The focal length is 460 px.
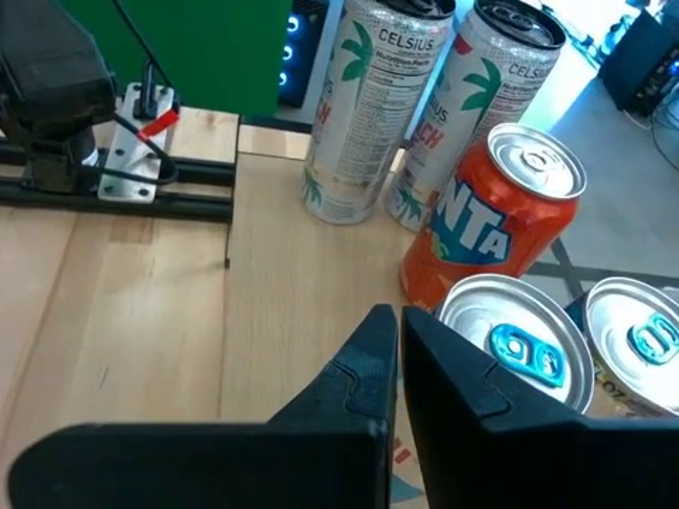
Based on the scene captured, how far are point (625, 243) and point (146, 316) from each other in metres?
2.172

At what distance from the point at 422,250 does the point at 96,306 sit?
0.967 ft

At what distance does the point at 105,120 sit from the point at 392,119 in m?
0.278

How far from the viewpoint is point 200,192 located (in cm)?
49.8

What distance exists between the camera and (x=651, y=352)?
0.479 ft

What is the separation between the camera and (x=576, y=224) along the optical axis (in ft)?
6.584

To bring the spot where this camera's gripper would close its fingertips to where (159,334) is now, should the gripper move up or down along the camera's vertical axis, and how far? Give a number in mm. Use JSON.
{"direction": "down", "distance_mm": 51}

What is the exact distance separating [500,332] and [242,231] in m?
0.210

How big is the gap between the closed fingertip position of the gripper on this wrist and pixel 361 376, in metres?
0.041

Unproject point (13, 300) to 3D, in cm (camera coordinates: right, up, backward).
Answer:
(-27.0, -3.8, -39.3)

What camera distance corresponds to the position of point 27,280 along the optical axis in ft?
1.331

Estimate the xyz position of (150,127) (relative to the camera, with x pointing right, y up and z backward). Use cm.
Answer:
(-20.9, 14.1, -52.0)

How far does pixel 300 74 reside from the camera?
75.12 inches

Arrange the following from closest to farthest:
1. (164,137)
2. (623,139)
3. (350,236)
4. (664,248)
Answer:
(350,236) < (164,137) < (664,248) < (623,139)

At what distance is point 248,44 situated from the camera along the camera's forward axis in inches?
53.81

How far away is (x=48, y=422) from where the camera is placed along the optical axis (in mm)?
345

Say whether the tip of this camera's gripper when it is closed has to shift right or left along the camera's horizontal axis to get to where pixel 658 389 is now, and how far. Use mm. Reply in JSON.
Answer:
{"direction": "right", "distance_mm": 84}

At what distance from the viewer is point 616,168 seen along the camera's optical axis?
2.389 metres

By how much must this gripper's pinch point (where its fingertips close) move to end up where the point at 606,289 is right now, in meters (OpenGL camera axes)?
(0.079, 0.005, -0.051)

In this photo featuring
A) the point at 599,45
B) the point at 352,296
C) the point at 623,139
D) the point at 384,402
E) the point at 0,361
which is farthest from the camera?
the point at 599,45

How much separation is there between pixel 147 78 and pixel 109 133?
0.289ft

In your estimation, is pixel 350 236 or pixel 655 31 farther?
pixel 655 31

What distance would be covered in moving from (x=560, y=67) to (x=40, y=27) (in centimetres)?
339.1

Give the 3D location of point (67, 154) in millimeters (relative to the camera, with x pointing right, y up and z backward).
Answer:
(-239, 88, -415)

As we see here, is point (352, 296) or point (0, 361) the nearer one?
point (352, 296)

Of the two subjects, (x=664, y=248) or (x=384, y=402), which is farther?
(x=664, y=248)

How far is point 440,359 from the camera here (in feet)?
0.247
